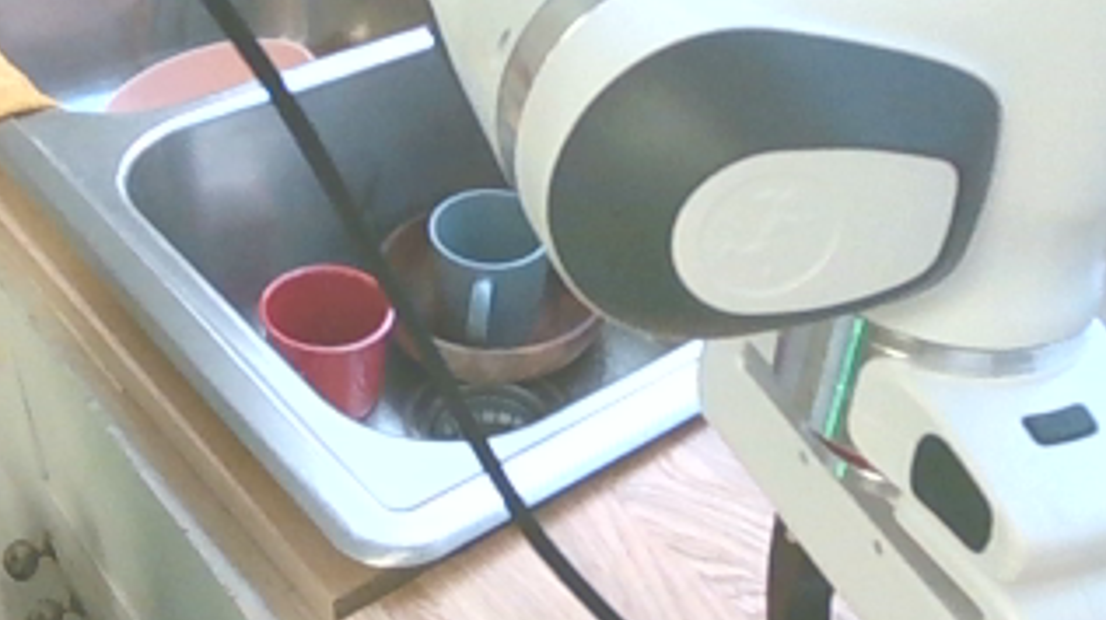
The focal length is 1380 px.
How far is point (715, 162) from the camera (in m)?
0.31
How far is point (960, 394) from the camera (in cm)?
37.5
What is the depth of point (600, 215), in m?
0.32
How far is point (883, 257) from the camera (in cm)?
32.8
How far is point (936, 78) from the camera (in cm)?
31.6
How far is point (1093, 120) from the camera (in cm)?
33.6
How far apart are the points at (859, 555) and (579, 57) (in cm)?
21.0
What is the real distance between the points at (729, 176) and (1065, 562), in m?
0.14
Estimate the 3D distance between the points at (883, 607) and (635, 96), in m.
0.21
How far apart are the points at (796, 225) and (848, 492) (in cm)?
15.7
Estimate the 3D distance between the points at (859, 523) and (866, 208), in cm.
15.9
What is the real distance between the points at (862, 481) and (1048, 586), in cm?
8.2
